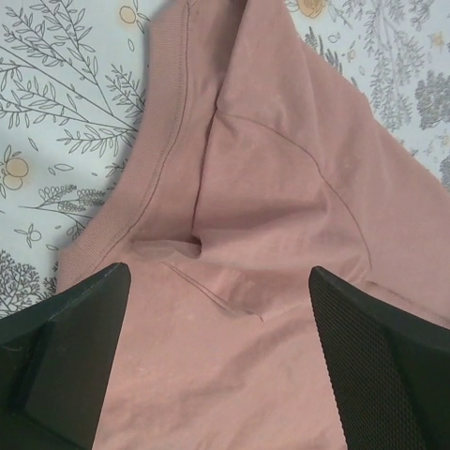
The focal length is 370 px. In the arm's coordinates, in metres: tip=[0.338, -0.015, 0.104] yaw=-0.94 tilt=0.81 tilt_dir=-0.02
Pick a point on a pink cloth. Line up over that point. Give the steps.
Pink cloth: pixel (265, 175)
Spot straight below the gripper: (138, 225)
Offset right in the image ≈ 0.095 m
Offset up in the image ≈ 0.025 m
Image right, in the arm's axes = (cos(yaw), sin(yaw)) = (cos(-0.94), sin(-0.94)) = (0.590, -0.808)
Image up, in the arm's axes = (-sin(yaw), cos(yaw)) = (0.808, 0.590)
Move = offset right * image right + offset up * image up = 0.095 * (0.590, -0.808) + 0.025 * (0.808, 0.590) = (0.076, -0.062) m
Target = tip + move = (0.338, -0.015) + (0.076, -0.062) = (0.414, -0.077) m
Length of the move = sqrt(0.076^2 + (-0.062)^2) = 0.098 m
Lined up before the move (within 0.02 m)? 0.098 >= 0.02, so no
